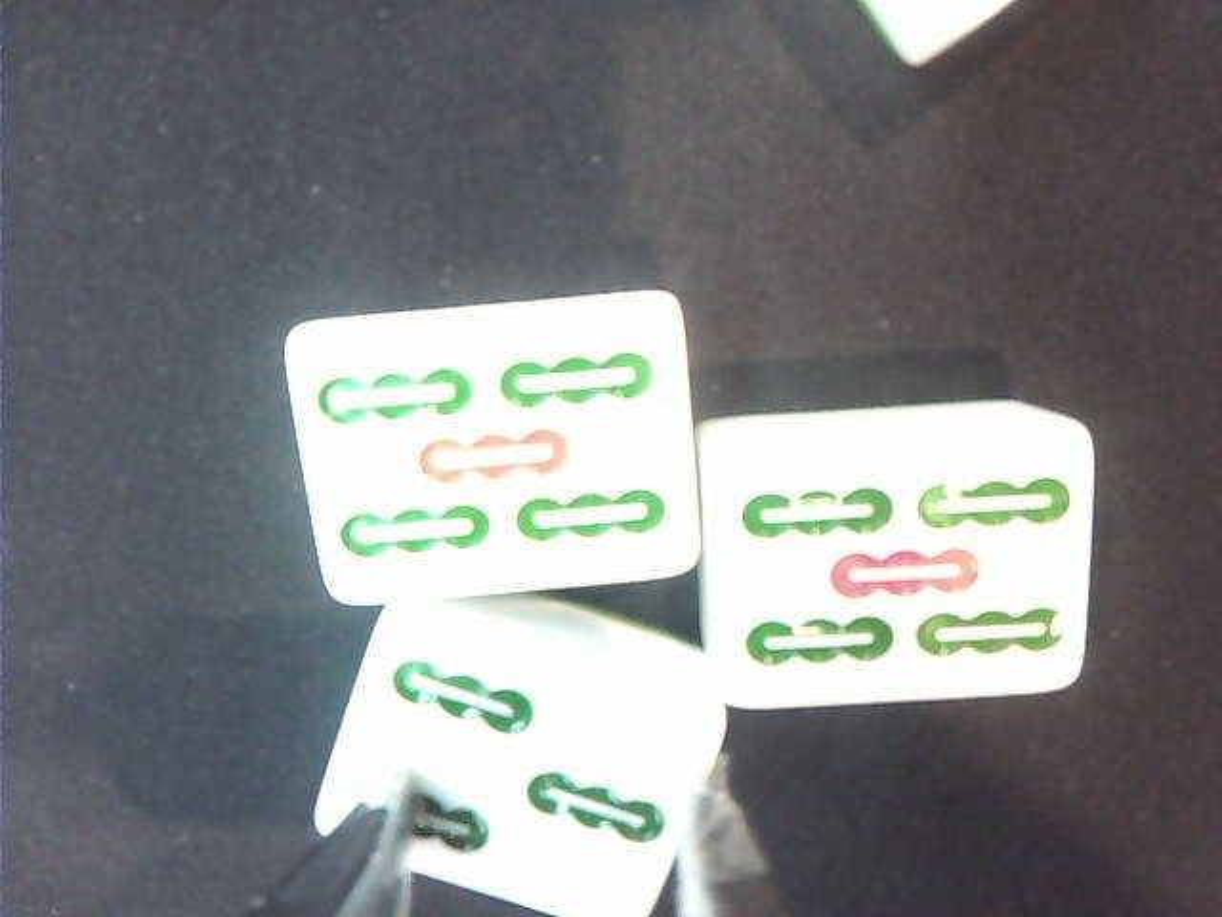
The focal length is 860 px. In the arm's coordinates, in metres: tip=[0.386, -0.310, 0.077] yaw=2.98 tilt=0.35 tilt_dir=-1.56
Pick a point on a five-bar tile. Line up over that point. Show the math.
Five-bar tile: pixel (491, 446)
Going straight down, the gripper lands at: (559, 748)
Gap right in the image ≈ -0.008 m
Gap up in the image ≈ 0.037 m
Image right, in the arm's axes = (cos(yaw), sin(yaw)) = (cos(2.98), sin(2.98)) = (-0.987, 0.161)
Image up, in the arm's axes = (-sin(yaw), cos(yaw)) = (-0.161, -0.987)
Move = gap right * image right + gap up * image up = -0.008 * (-0.987, 0.161) + 0.037 * (-0.161, -0.987) = (0.002, -0.038) m
Goal = tip + move = (0.386, -0.310) + (0.002, -0.038) = (0.388, -0.348) m
Distance to move = sqrt(0.002^2 + (-0.038)^2) = 0.038 m
Lined up before the move (within 0.02 m)? 0.038 >= 0.02, so no
